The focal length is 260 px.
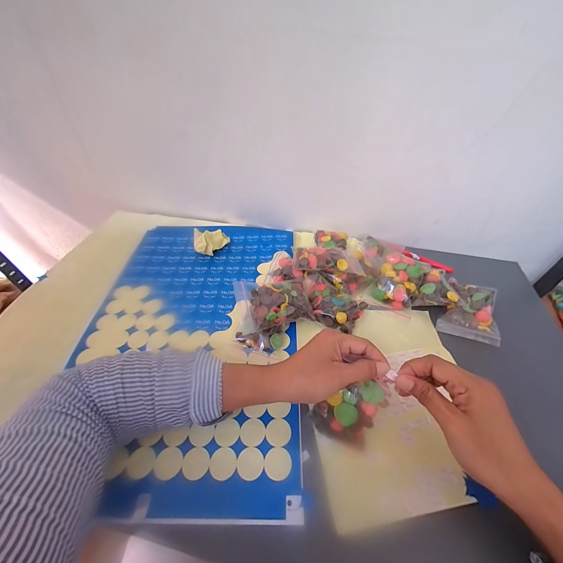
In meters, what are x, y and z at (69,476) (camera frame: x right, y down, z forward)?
(-0.154, 0.142, 0.187)

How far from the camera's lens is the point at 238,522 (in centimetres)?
24.3

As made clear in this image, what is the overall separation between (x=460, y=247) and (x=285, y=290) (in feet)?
1.206

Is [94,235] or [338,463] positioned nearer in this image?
[338,463]

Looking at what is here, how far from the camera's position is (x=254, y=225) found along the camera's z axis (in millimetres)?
563

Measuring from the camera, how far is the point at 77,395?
237 mm

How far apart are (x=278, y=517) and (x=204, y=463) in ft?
0.293

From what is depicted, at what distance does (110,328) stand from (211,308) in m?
0.145

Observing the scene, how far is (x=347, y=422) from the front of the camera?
265mm

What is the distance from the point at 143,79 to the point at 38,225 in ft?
1.563

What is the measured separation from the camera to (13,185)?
568mm

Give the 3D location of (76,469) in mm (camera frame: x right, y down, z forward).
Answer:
(-155, 142, 194)

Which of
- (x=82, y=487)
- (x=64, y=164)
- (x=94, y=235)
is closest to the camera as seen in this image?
(x=82, y=487)

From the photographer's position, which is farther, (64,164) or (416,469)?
(64,164)

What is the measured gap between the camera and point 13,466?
172 mm

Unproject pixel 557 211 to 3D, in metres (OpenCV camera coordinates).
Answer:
(0.438, -0.110, 0.407)

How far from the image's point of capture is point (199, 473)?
268mm

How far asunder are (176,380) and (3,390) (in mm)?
246

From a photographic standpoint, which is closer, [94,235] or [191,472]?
[191,472]

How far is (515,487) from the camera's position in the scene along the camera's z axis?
19.0 centimetres

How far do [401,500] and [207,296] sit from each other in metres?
0.349

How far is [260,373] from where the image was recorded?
264 millimetres

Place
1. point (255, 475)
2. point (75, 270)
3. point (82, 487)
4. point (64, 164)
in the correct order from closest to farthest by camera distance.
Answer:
1. point (82, 487)
2. point (255, 475)
3. point (75, 270)
4. point (64, 164)
